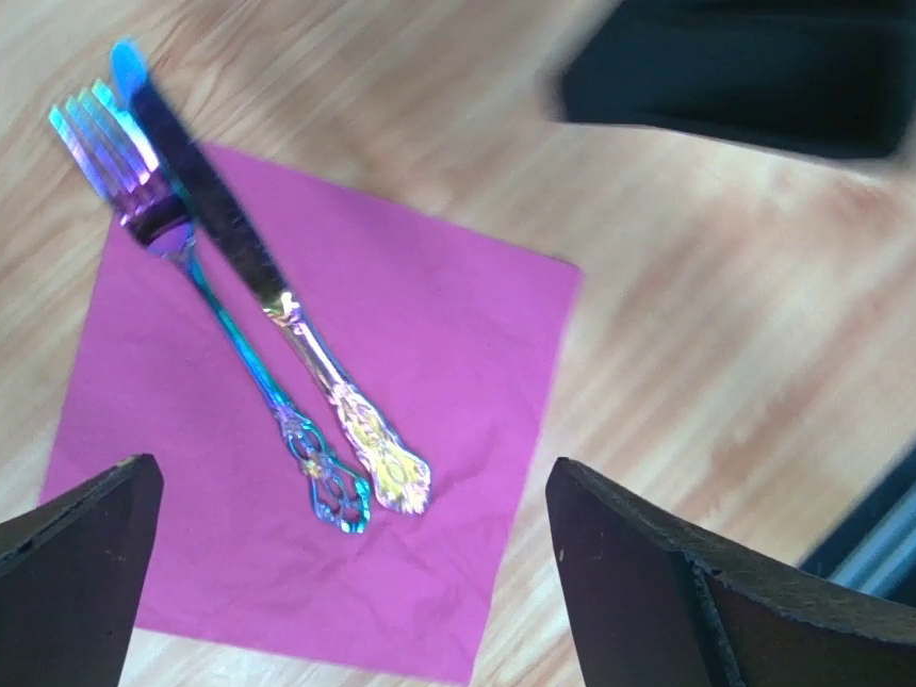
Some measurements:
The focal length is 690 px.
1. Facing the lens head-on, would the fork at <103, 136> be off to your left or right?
Right.
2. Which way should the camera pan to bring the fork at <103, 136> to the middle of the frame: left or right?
Left.
